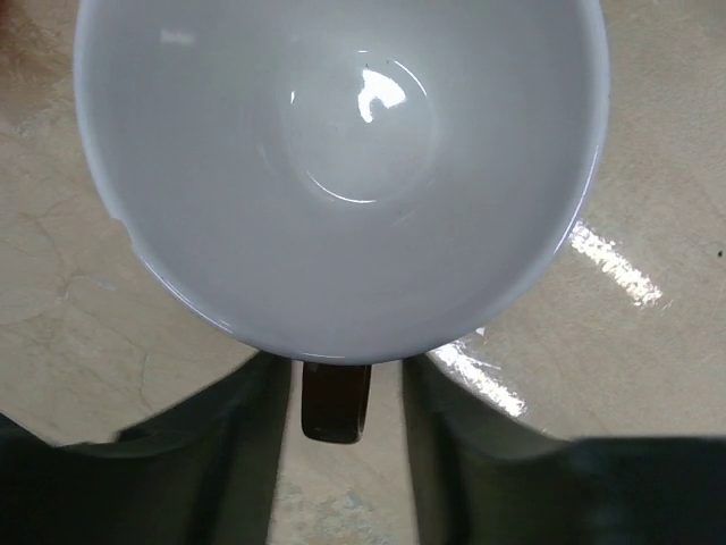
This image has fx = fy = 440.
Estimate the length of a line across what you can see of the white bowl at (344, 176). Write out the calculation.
Actual size ≈ 10.7 cm
Opposite edges: (96, 181), (589, 181)
Size in pixels = 589 − 96 = 493 px
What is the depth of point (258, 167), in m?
0.137
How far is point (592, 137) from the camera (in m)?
0.088
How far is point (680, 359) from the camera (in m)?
0.183
